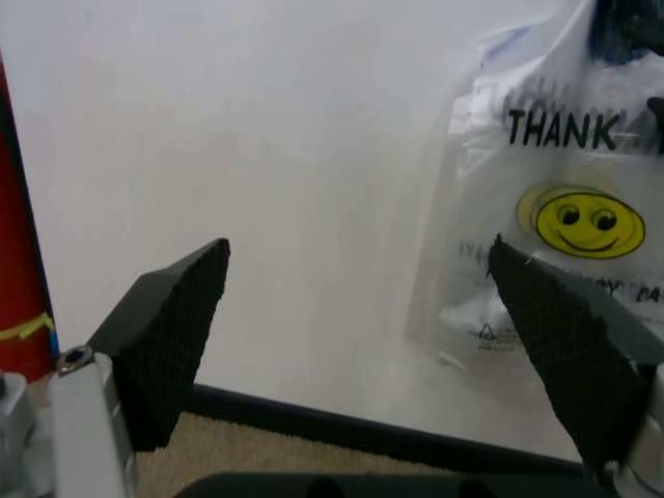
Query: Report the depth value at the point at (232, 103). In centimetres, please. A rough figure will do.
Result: approximately 46 cm
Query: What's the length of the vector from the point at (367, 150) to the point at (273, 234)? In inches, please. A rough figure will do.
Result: approximately 7 in
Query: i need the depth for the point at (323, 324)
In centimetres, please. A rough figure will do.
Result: approximately 54 cm
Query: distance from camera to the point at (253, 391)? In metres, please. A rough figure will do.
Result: approximately 0.60 m
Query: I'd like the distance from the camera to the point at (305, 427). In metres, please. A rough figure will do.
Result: approximately 0.60 m
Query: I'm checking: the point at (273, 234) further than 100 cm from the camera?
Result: no
